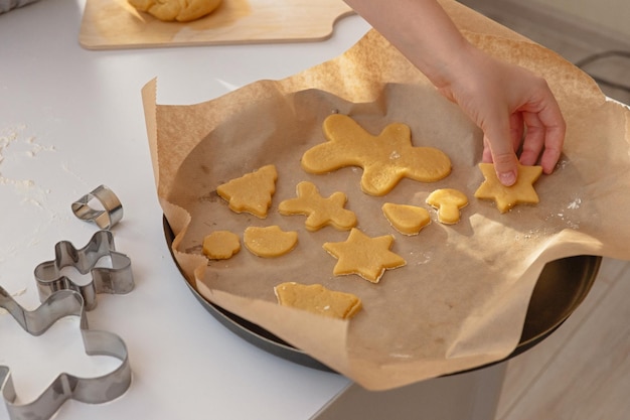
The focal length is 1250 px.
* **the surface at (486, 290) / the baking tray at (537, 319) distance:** 5 cm
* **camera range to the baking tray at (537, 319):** 97 cm
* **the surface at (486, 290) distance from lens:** 101 cm
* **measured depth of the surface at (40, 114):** 120 cm
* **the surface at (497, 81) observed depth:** 109 cm
